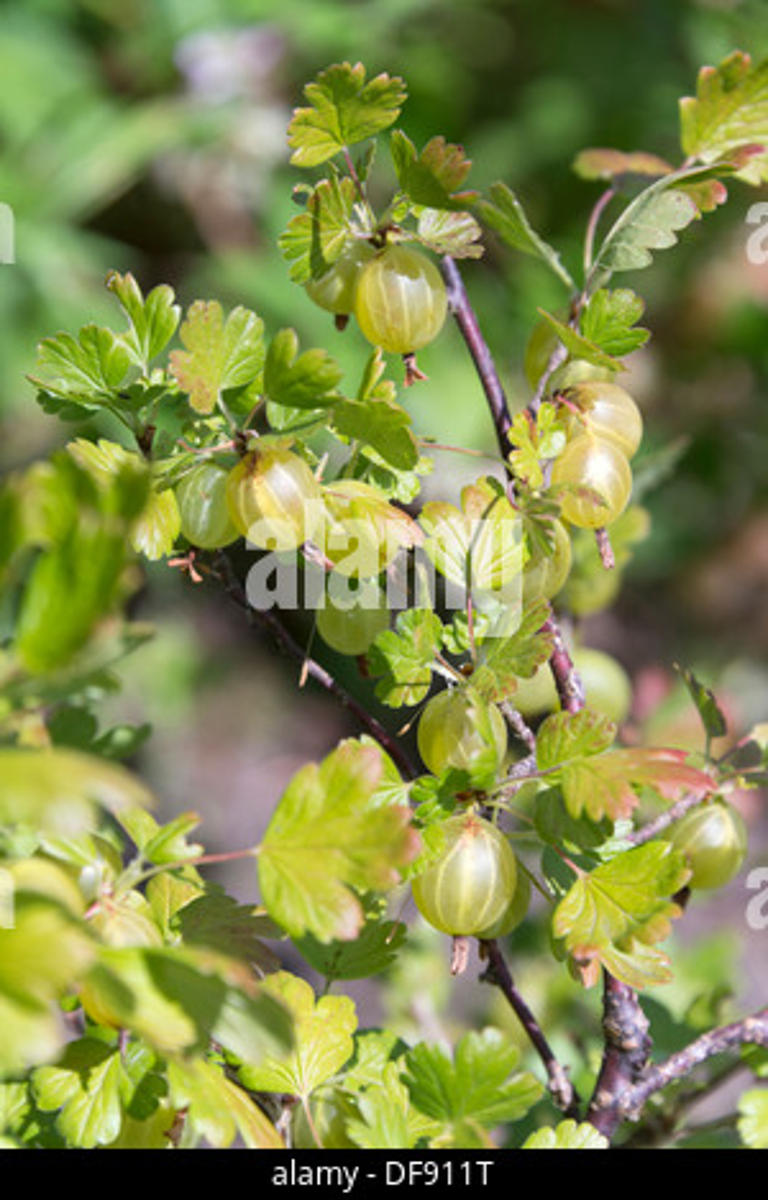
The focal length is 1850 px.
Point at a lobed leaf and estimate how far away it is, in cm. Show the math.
Position in the image: (331, 845)
Opposite edges: (300, 935), (367, 745)
Size in pixels = √((367 − 300)² + (935 − 745)²) = 201 px
Physical size ≈ 2.9 cm
Depth = focal length × physical size / size in pixels = 1850 × 2.9 / 201 = 26.7 cm
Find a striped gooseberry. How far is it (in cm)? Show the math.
Position in the image: (467, 878)
Opposite edges: (449, 932), (487, 822)
Size in pixels = √((487 − 449)² + (932 − 822)²) = 116 px
Physical size ≈ 1.8 cm
Depth = focal length × physical size / size in pixels = 1850 × 1.8 / 116 = 28.7 cm
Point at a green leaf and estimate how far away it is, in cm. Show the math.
Position in the image: (188, 1001)
Opposite edges: (90, 971), (288, 1032)
Size in pixels = √((288 − 90)² + (1032 − 971)²) = 207 px
Physical size ≈ 2.8 cm
Depth = focal length × physical size / size in pixels = 1850 × 2.8 / 207 = 25.0 cm
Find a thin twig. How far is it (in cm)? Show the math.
Position in the image: (311, 663)
Opposite edges: (216, 556), (416, 776)
Size in pixels = √((416 − 216)² + (776 − 556)²) = 297 px
Physical size ≈ 5.0 cm
Depth = focal length × physical size / size in pixels = 1850 × 5.0 / 297 = 31.1 cm
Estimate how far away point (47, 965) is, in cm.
22.8
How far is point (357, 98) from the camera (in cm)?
29.1
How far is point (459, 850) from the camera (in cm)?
29.0
